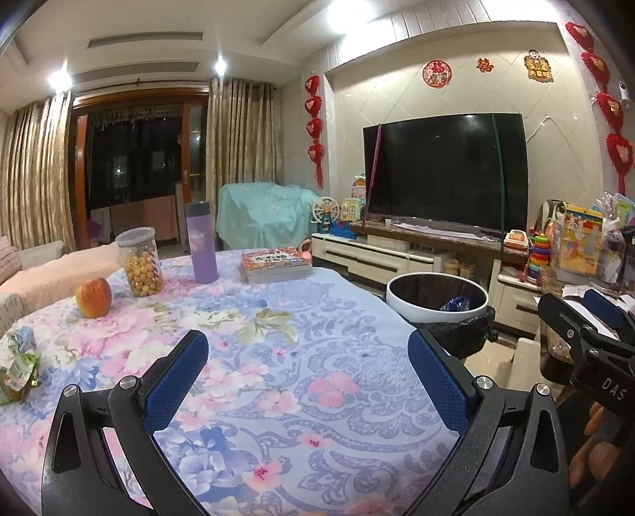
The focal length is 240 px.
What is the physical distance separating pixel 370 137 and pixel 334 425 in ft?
6.000

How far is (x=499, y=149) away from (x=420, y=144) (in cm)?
53.2

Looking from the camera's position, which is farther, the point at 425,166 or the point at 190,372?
the point at 425,166

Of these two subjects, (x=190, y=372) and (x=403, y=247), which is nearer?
(x=190, y=372)

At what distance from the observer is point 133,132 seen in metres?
2.414

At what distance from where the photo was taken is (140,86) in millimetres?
1714

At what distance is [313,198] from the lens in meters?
2.205

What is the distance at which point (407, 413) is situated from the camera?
0.625ft

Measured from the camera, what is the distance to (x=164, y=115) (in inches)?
96.76

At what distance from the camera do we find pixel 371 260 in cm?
164.4

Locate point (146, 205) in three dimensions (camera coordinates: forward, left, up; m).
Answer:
(2.977, 2.350, 0.849)

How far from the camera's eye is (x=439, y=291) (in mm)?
481

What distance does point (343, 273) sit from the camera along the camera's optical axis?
1.946m

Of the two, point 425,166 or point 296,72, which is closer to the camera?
point 425,166

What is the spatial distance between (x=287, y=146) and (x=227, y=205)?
1.105m

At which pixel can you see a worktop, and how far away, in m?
[318, 357], 0.288 m

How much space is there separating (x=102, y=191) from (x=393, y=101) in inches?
145.62

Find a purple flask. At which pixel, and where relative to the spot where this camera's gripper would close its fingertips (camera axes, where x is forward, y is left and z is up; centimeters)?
[201,242], offset (40.0, 24.1, 8.1)

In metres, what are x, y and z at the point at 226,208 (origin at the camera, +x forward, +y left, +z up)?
(2.372, 0.813, 0.549)

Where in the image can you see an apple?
(94, 297)
